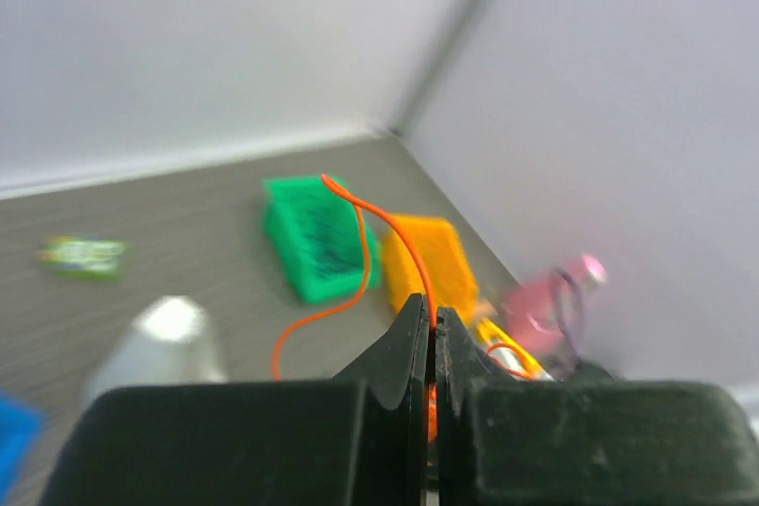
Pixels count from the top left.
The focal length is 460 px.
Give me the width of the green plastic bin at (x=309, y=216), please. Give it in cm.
12.6 cm
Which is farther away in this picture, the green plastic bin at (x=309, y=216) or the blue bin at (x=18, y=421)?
the green plastic bin
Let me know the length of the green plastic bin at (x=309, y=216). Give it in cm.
19.2 cm
